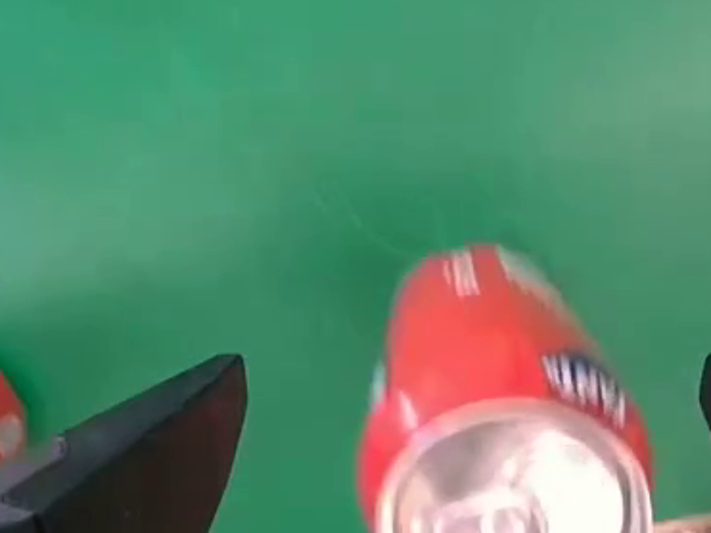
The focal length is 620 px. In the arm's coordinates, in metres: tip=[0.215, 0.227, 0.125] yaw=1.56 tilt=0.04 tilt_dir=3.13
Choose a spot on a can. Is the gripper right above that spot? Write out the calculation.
Can: at (503, 447)
Spot straight below the gripper: (482, 343)
Error right in the image ≈ 0.003 m
Error up in the image ≈ -0.015 m
Image right, in the arm's axes = (cos(yaw), sin(yaw)) = (cos(1.56), sin(1.56)) = (0.011, 1.000)
Image up, in the arm's axes = (-sin(yaw), cos(yaw)) = (-1.000, 0.011)
Move = error right * image right + error up * image up = 0.003 * (0.011, 1.000) + (-0.015) * (-1.000, 0.011) = (0.015, 0.003) m
New position = tip + move = (0.215, 0.227) + (0.015, 0.003) = (0.230, 0.230) m
Length of the move = sqrt(0.015^2 + 0.003^2) = 0.015 m
Lined up (within 0.02 m)? 0.015 < 0.02, so yes
